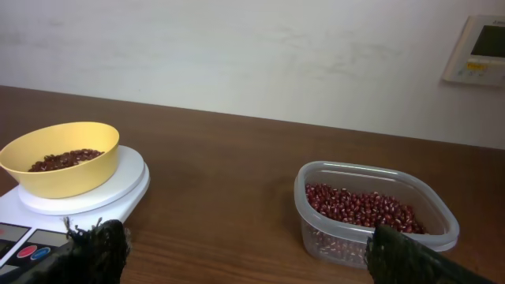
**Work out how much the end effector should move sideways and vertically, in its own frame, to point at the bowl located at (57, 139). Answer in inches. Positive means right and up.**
-10.3, -2.7

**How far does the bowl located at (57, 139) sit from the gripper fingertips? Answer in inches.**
14.2

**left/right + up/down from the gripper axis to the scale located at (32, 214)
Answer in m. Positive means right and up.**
-0.245, -0.121

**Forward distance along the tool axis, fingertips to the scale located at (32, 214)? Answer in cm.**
15.1

